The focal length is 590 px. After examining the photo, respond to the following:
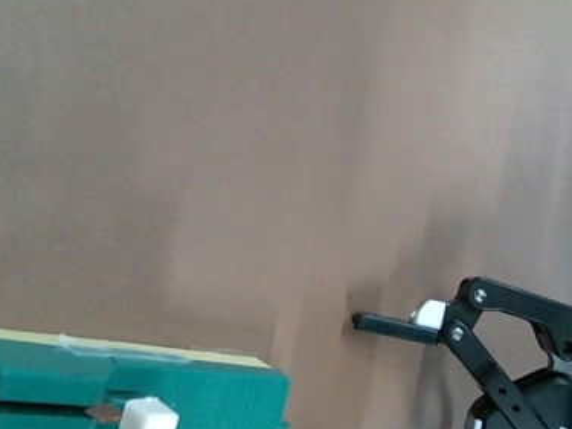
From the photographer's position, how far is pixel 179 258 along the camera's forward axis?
0.759 ft

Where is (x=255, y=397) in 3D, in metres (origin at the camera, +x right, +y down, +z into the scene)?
(-0.011, 0.067, 0.216)

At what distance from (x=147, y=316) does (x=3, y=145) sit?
0.075 metres

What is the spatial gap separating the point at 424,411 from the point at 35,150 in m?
0.219

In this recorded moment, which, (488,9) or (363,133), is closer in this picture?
(363,133)

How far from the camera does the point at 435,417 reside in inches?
11.93

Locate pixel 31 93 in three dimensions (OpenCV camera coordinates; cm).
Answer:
(-8.2, -3.9, 20.5)

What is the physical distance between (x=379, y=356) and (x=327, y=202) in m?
0.082

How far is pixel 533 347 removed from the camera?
0.342m

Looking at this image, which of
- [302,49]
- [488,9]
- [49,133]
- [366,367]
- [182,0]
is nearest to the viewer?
[49,133]

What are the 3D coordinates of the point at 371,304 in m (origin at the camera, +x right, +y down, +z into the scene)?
(0.041, 0.043, 0.278)

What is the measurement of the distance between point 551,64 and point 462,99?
79 millimetres

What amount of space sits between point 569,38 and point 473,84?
0.091 meters

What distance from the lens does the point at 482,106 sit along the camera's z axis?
30.9cm

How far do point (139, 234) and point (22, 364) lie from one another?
6.7cm

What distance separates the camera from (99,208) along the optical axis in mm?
216

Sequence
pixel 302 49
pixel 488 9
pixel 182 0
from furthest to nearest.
pixel 488 9
pixel 302 49
pixel 182 0

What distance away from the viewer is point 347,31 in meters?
0.264

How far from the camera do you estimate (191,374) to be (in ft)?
0.666

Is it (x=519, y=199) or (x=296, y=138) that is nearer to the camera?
(x=296, y=138)

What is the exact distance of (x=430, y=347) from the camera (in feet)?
0.982

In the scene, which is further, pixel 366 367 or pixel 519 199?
pixel 519 199

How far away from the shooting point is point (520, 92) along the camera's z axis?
32.4 cm
